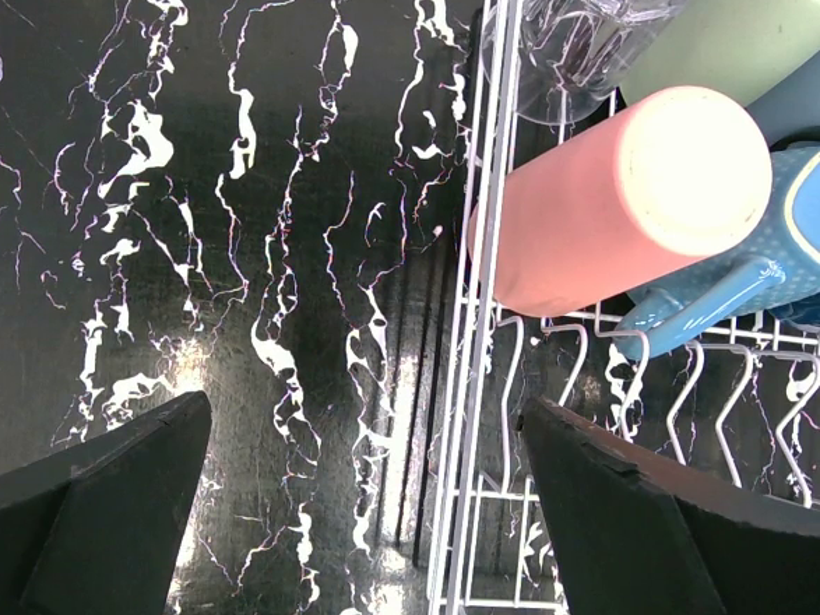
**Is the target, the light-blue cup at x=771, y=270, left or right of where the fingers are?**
right

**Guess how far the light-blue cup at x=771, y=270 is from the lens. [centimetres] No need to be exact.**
23

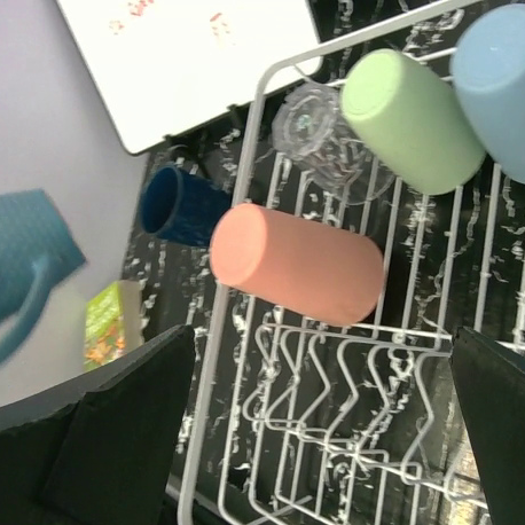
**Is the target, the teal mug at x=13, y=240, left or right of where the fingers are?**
left

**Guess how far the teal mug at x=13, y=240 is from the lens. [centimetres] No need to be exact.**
26

